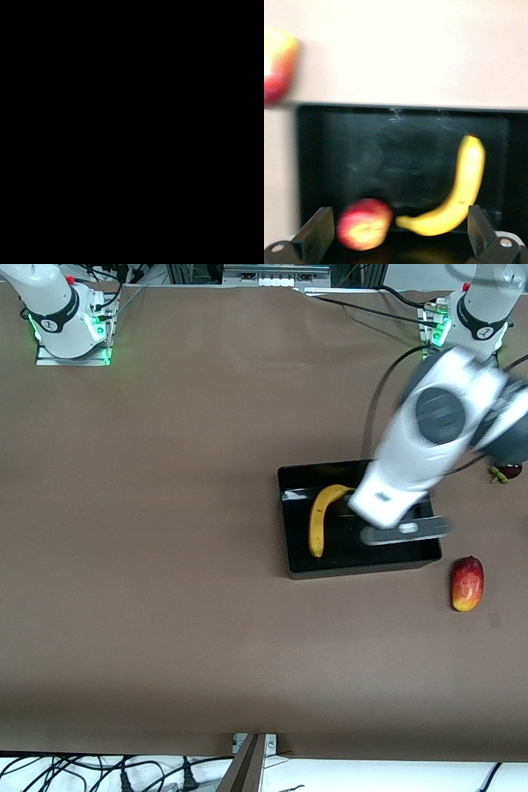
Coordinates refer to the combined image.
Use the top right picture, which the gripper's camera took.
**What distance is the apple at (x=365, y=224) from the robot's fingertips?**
About 0.206 m.

